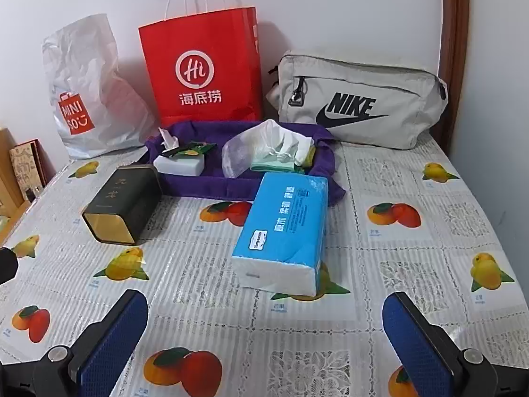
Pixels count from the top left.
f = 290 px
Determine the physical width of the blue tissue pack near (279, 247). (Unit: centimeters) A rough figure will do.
9 cm
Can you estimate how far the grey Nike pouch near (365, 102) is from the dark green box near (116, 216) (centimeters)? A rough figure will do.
48 cm
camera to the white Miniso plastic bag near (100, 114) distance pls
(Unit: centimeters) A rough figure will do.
52 cm
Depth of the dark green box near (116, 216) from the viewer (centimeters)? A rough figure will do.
36 cm
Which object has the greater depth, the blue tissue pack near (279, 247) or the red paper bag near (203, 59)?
The red paper bag
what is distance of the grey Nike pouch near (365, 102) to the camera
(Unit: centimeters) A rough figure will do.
51 cm
